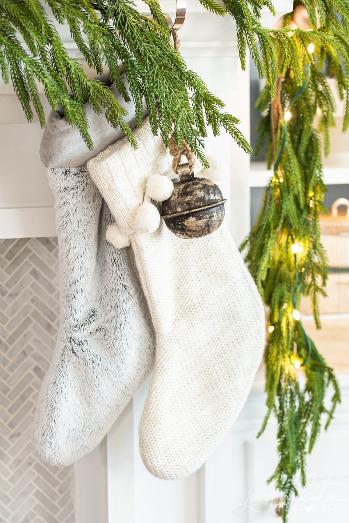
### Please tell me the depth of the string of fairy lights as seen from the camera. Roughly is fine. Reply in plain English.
Maybe 948 mm.

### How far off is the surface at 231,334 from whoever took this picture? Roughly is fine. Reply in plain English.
I'd say 795 mm.

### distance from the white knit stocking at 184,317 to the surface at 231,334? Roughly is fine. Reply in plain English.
They're about 68 mm apart.

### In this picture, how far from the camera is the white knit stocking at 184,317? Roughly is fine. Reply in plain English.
I'd estimate 785 mm.

